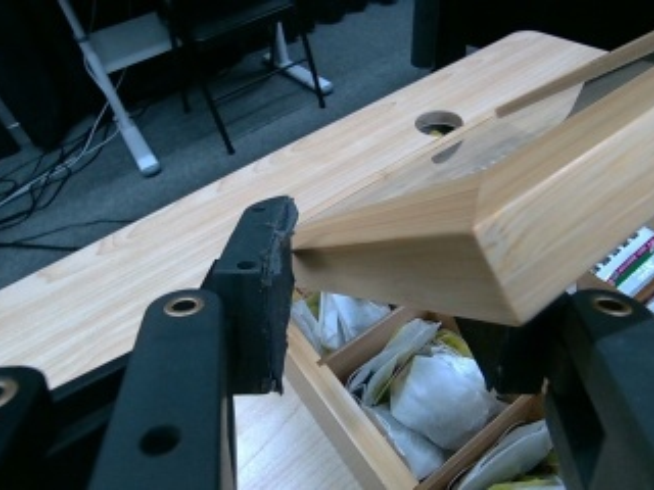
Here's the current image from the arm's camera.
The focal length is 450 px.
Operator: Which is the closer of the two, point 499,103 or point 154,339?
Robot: point 154,339
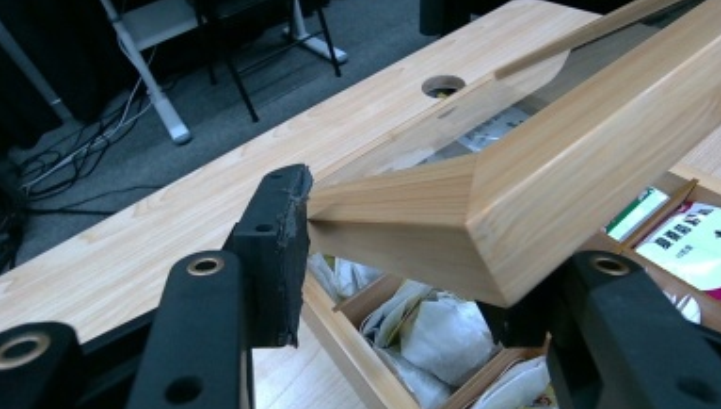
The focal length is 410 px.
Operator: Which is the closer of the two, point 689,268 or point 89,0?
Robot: point 689,268
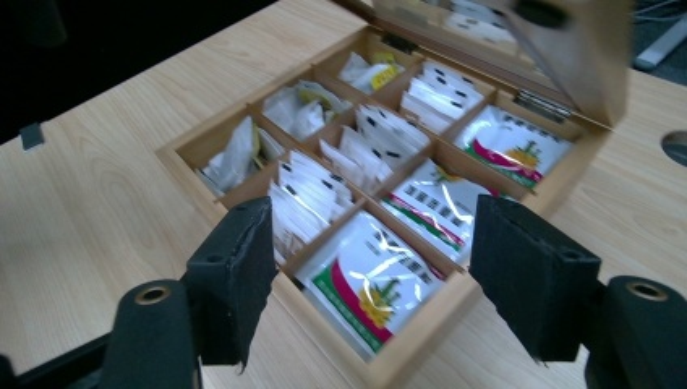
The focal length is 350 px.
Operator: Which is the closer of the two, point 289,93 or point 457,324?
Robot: point 457,324
